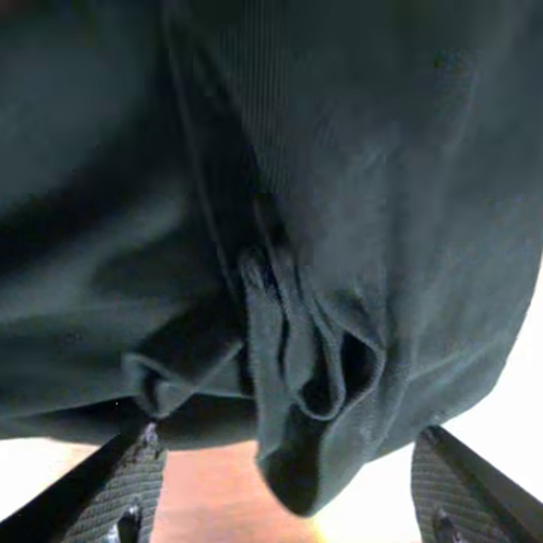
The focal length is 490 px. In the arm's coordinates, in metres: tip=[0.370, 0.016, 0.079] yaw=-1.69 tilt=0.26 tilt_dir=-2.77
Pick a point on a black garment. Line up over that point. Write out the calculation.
Black garment: at (177, 208)
Going straight down, the gripper lands at: (256, 234)
Error right in the image ~ -0.024 m
Error up in the image ~ 0.006 m
Image right, in the arm's axes = (cos(yaw), sin(yaw)) = (cos(-1.69), sin(-1.69)) = (-0.119, -0.993)
Image up, in the arm's axes = (-sin(yaw), cos(yaw)) = (0.993, -0.119)
Move = error right * image right + error up * image up = -0.024 * (-0.119, -0.993) + 0.006 * (0.993, -0.119) = (0.009, 0.023) m
Target = tip + move = (0.370, 0.016) + (0.009, 0.023) = (0.379, 0.039) m
Distance to move = sqrt(0.009**2 + 0.023**2) = 0.025 m
Lined up before moving (within 0.02 m)? 0.025 >= 0.02, so no
